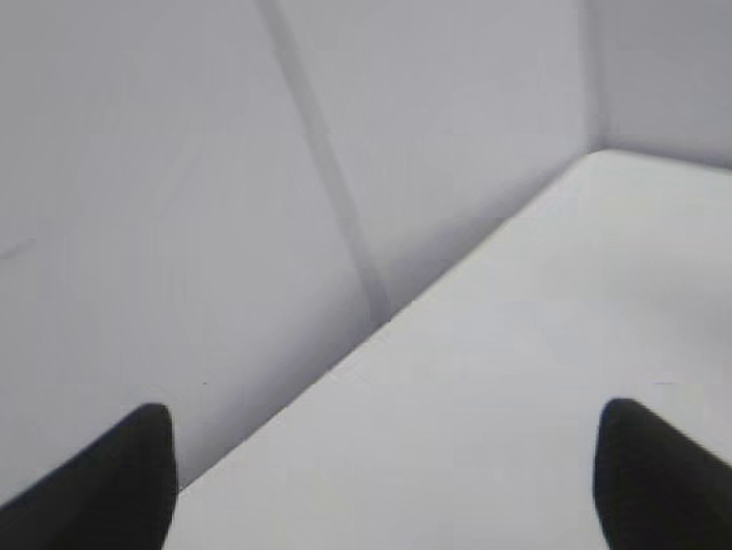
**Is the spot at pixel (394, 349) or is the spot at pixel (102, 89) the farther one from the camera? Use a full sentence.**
Of the spot at pixel (394, 349) and the spot at pixel (102, 89), the more distant from the viewpoint is the spot at pixel (394, 349).

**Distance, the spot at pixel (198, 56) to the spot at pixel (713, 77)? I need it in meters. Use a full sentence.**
The estimated distance from the spot at pixel (713, 77) to the spot at pixel (198, 56) is 0.508 metres.

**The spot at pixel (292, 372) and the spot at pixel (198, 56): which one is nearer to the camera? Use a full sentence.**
Between the spot at pixel (292, 372) and the spot at pixel (198, 56), the lens is nearest to the spot at pixel (198, 56).

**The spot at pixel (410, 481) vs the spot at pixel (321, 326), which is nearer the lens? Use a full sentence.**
Out of the spot at pixel (410, 481) and the spot at pixel (321, 326), closest to the camera is the spot at pixel (410, 481).

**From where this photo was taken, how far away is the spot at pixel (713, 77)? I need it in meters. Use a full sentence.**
The spot at pixel (713, 77) appears at a camera distance of 0.645 metres.

